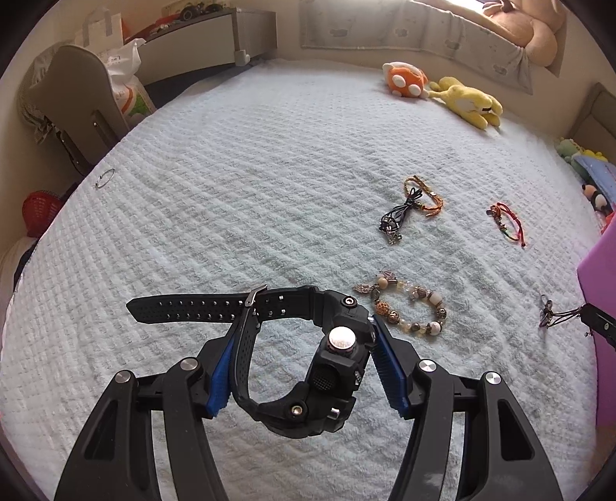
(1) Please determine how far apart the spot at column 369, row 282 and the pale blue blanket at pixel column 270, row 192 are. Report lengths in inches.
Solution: 6.0
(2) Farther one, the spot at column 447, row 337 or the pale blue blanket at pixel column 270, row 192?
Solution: pale blue blanket at pixel column 270, row 192
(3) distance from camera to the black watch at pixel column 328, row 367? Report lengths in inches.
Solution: 2.8
